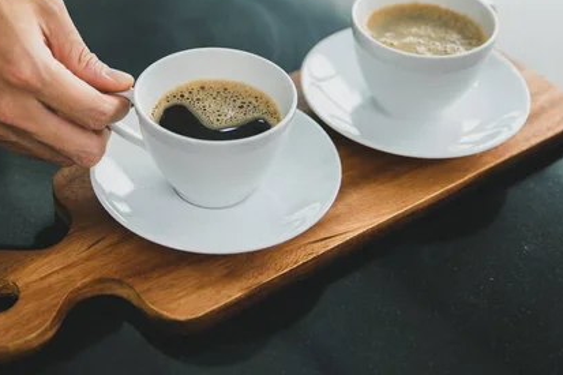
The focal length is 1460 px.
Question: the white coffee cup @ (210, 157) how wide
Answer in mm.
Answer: 94 millimeters

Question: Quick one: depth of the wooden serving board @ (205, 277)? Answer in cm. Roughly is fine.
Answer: 85 centimeters

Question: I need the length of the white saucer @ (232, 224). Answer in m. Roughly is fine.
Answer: 0.14 meters

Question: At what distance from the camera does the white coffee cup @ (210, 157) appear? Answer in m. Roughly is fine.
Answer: 0.84 meters

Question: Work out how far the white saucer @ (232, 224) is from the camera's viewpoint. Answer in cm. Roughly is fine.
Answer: 87 centimeters

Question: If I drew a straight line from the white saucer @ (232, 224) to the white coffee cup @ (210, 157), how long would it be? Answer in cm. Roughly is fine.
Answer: 6 centimeters

